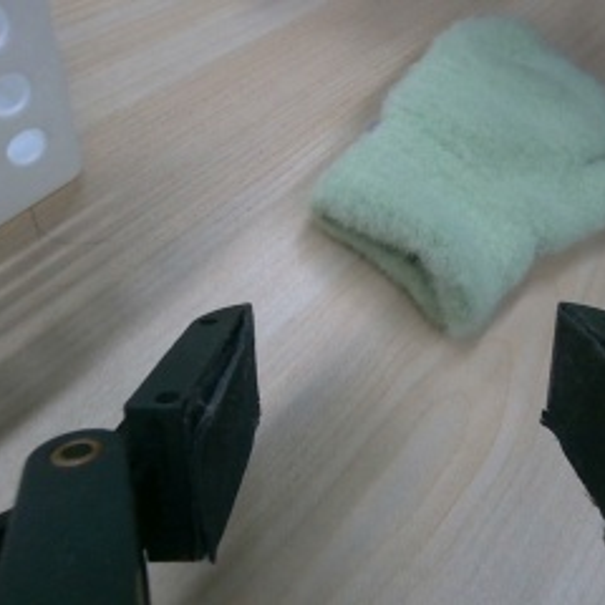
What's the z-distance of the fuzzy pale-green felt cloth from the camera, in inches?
6.3 in

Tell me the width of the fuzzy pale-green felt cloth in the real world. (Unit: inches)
2.7 in

